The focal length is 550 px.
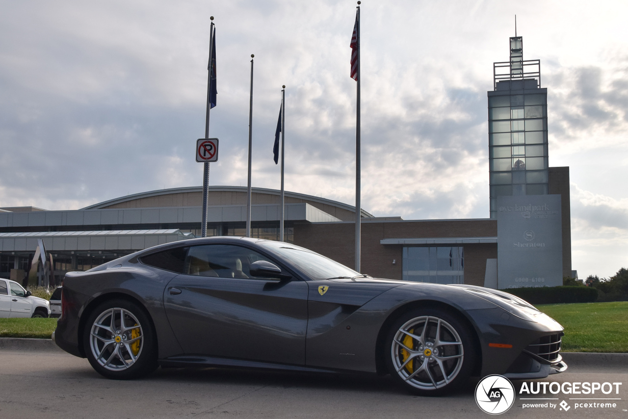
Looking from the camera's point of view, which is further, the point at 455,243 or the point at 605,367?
the point at 455,243

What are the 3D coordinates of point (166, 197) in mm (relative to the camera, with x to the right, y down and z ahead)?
(-12883, -1050, 47812)

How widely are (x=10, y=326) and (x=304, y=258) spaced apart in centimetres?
716

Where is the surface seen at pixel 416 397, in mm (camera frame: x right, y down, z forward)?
(811, 1487, 4336)

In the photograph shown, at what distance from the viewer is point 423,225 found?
37.3 metres

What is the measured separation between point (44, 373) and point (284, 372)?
273 cm

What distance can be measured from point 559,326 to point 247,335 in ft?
8.68

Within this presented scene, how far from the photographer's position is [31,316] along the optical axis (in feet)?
52.3

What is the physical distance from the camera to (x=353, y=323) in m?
4.52

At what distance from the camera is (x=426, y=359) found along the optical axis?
432 centimetres

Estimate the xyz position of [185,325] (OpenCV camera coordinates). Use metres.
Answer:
(-1.19, 1.06, 5.04)

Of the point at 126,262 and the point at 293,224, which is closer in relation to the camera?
the point at 126,262

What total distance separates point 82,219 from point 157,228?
5943 mm

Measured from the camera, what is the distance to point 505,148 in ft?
194

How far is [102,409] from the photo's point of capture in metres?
4.04

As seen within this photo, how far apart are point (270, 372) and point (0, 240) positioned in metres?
35.8

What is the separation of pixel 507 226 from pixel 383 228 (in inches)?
438

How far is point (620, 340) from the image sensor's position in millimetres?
7055

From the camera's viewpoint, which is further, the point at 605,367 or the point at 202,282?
the point at 605,367

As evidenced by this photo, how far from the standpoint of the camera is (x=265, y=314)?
479 cm

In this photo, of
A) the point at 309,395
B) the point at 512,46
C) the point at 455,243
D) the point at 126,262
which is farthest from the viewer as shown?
the point at 512,46

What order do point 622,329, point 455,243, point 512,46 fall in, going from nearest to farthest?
point 622,329, point 455,243, point 512,46

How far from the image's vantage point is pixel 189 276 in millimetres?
5246
